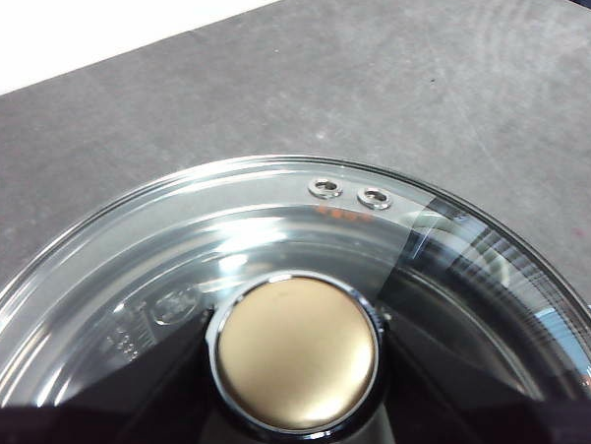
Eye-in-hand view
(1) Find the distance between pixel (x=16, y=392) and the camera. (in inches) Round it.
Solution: The camera is 5 inches from pixel (x=16, y=392).
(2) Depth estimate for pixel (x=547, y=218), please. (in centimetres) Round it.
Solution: Around 43 centimetres.
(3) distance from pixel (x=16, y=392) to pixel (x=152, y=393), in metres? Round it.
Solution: roughly 0.08 metres
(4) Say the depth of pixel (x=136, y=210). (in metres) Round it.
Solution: Its depth is about 0.18 metres.
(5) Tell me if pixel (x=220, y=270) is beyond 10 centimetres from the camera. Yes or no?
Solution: Yes
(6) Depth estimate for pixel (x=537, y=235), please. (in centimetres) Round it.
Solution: It's about 41 centimetres away.
